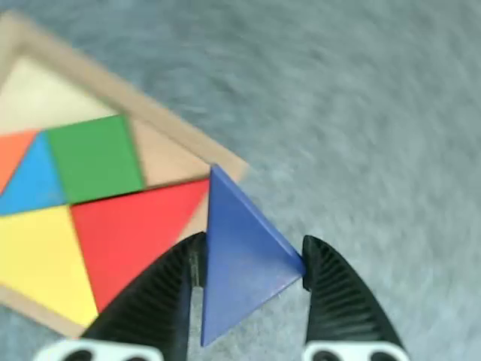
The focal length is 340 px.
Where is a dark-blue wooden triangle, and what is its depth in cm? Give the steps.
Pixel: (234, 234)
Edge pixels: (206, 255), (301, 260)
Span in pixels = sqrt((301 - 206)**2 + (260 - 255)**2) = 95 px
Physical span ~ 3.3 cm
Depth = focal length * physical span / span in pixels = 340 * 3.3 / 95 = 11.8 cm
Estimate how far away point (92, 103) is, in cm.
15.9
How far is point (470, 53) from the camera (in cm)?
17.9
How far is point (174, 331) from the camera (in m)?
0.083
